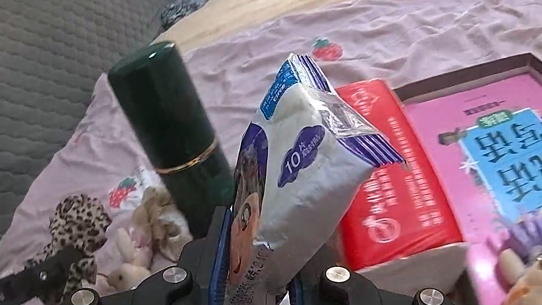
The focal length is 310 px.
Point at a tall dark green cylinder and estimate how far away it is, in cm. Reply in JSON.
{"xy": [150, 82], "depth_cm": 22.8}
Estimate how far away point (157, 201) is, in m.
0.31
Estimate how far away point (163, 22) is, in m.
1.35
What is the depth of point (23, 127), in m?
0.59
